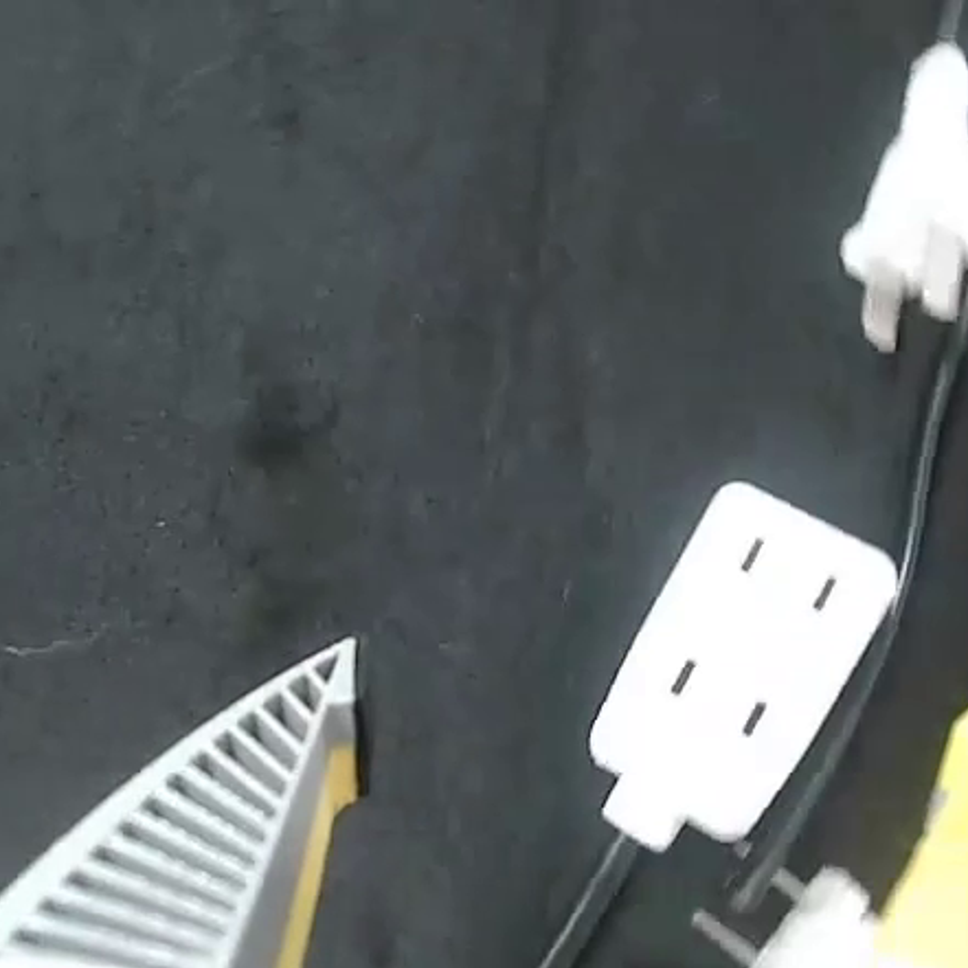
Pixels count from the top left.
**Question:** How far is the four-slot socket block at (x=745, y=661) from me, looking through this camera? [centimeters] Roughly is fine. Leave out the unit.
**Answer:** 15

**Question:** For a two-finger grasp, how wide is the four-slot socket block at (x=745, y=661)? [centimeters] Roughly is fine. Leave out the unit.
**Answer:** 3

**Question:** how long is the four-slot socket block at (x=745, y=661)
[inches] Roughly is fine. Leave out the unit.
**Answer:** 2

